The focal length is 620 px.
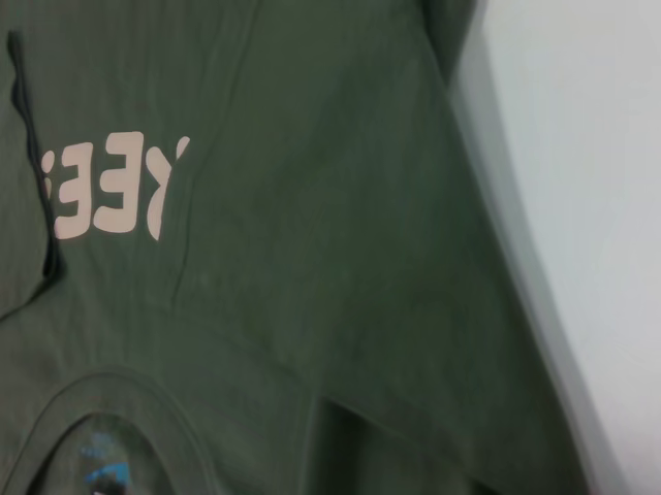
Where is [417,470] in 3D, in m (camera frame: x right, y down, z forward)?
(0.028, 0.075, 0.214)

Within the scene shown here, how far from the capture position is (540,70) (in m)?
0.205

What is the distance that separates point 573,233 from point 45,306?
0.951ft

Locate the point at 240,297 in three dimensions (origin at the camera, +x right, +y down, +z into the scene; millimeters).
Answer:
(-42, 21, 270)

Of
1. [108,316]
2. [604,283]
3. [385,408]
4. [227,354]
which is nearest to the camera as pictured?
[604,283]

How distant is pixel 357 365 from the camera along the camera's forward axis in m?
0.226

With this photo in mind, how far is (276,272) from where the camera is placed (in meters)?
0.258

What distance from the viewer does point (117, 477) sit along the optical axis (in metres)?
0.304

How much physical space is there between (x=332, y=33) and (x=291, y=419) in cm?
15.5

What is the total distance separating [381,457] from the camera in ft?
0.727

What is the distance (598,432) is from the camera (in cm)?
18.4

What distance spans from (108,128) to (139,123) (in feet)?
0.087

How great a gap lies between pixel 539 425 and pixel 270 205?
0.138 m

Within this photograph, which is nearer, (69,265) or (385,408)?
(385,408)

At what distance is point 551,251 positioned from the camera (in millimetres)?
197

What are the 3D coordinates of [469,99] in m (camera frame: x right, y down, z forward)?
(0.046, -0.052, 0.219)

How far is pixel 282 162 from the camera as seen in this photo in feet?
0.872

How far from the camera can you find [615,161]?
0.189 meters

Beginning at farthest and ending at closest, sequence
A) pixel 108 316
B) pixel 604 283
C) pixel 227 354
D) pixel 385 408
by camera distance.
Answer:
pixel 108 316
pixel 227 354
pixel 385 408
pixel 604 283

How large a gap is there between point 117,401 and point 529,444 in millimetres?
205

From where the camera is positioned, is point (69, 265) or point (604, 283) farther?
point (69, 265)

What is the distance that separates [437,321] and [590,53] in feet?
0.319
